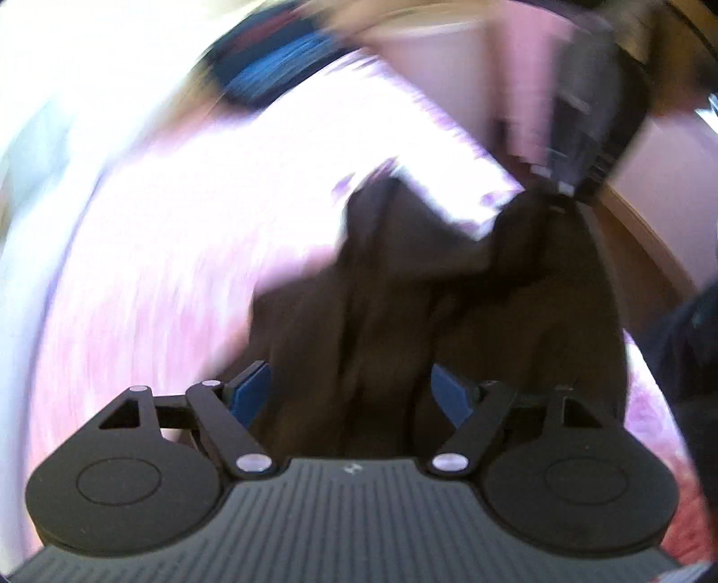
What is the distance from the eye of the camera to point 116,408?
73mm

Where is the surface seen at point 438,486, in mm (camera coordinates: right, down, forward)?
(15, 36, 54)

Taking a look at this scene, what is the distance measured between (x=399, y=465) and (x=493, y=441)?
25 mm

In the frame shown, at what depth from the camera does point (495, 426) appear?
0.240ft

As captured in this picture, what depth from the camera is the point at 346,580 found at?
0.035 m

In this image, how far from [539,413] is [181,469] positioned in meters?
0.090

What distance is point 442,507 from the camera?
48mm

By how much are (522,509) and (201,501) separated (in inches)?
2.22

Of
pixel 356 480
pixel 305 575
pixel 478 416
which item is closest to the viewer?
pixel 305 575

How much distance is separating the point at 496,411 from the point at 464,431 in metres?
0.014

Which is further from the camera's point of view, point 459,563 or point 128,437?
point 128,437

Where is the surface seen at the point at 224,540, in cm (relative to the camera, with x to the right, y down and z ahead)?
(-2.1, 3.9, 3.9)

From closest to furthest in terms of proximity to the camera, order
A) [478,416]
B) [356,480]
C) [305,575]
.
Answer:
[305,575]
[356,480]
[478,416]

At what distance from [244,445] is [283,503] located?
0.022 m

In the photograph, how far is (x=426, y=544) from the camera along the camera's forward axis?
4.0 centimetres

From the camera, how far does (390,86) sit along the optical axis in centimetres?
54.3

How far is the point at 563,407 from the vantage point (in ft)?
0.250

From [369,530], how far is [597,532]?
4.0cm

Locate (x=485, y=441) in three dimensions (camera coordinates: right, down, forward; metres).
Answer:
(0.029, 0.033, 0.068)

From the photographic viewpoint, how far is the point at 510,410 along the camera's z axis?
3.23 inches

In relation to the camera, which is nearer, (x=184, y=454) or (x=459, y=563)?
(x=459, y=563)

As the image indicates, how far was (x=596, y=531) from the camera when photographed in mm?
35
